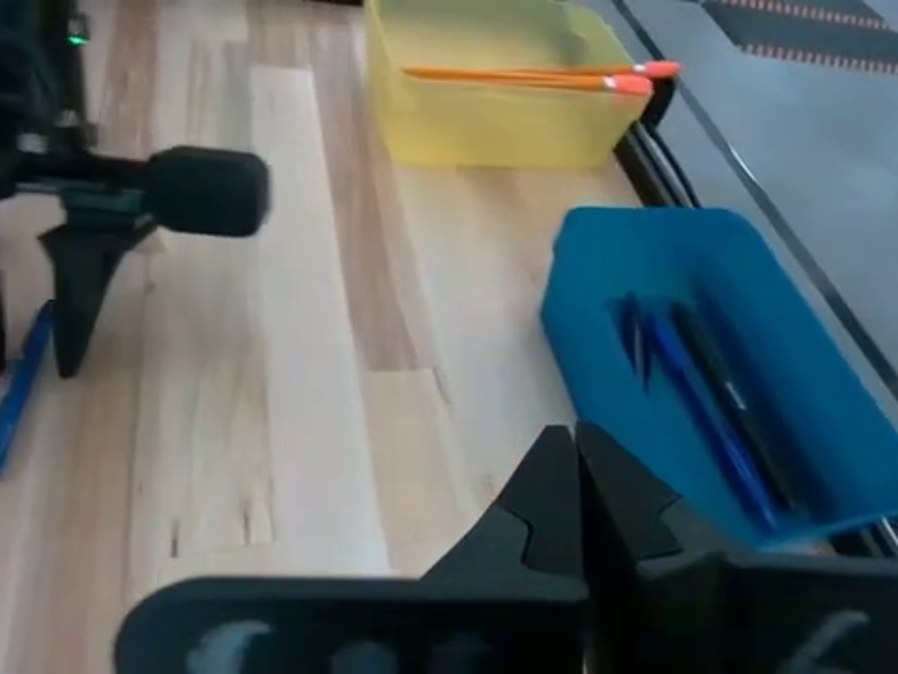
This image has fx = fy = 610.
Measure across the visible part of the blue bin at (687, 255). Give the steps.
Actual size ≈ 20.4 cm
Edges: (587, 208), (816, 536)
Apparent size = √((816 − 587)² + (536 − 208)²) = 400 px
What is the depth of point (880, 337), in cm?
177.8
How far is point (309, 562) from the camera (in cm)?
24.4
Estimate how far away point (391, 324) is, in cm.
32.6
